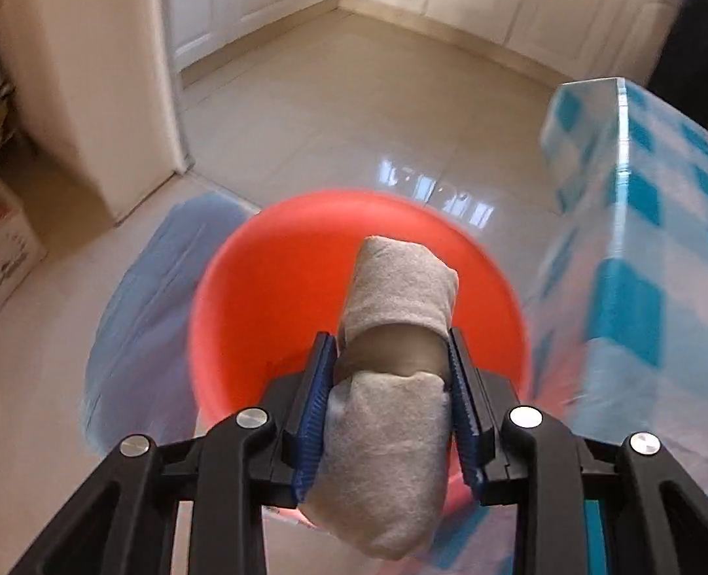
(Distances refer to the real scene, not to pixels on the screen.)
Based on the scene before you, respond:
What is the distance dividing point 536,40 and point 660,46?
0.56m

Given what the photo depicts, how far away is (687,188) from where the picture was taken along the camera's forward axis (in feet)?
0.80

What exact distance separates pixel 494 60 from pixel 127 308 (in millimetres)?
1805

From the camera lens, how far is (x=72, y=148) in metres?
0.68

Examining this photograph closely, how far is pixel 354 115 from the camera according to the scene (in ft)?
3.77

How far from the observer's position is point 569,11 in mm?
1165

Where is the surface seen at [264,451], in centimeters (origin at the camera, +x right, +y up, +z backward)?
(-1.9, -3.4, -7.6)

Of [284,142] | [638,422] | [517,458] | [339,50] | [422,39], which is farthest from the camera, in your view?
[422,39]

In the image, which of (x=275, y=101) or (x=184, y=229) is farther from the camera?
(x=275, y=101)

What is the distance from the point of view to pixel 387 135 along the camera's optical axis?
111.8cm

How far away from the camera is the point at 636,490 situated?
0.168 feet

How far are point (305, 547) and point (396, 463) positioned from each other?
2.010 ft

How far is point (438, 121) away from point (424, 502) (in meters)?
1.28

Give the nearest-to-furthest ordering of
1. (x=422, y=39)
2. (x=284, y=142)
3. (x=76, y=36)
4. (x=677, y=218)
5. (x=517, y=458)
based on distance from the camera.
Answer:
(x=517, y=458), (x=677, y=218), (x=76, y=36), (x=284, y=142), (x=422, y=39)

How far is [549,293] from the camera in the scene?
28.7 cm

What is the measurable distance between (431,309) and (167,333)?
0.21m

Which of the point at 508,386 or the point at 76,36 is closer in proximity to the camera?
the point at 508,386

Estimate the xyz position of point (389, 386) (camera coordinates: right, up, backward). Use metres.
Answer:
(0.008, -0.024, -0.094)

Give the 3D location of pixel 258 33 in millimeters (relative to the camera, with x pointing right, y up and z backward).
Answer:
(-379, 931, -1248)

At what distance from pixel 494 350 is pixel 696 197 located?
222 mm

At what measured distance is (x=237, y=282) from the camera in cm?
24.4

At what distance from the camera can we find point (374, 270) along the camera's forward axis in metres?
0.12

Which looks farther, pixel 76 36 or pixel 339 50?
pixel 339 50
